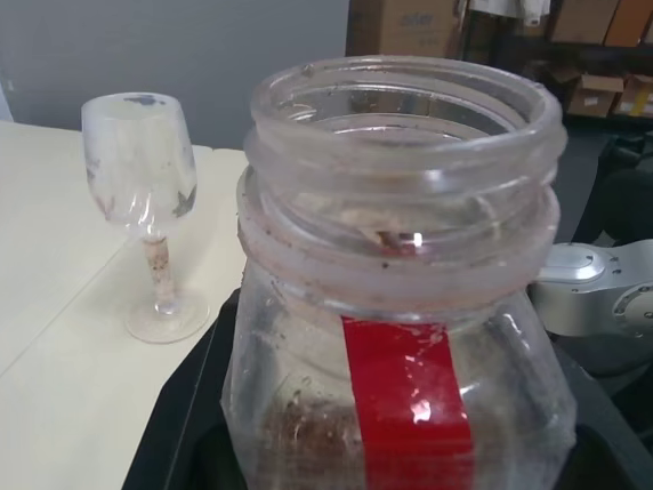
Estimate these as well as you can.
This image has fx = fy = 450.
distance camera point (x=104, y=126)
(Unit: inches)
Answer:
Approx. 10.5 in
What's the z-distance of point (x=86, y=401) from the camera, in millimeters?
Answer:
Approx. 306 mm
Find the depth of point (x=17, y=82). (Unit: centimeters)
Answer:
Approx. 78.0 cm
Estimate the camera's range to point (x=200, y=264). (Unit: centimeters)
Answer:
Approx. 42.7 cm
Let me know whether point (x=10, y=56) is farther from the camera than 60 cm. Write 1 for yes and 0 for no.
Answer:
1
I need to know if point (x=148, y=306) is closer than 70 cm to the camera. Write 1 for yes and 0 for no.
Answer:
1
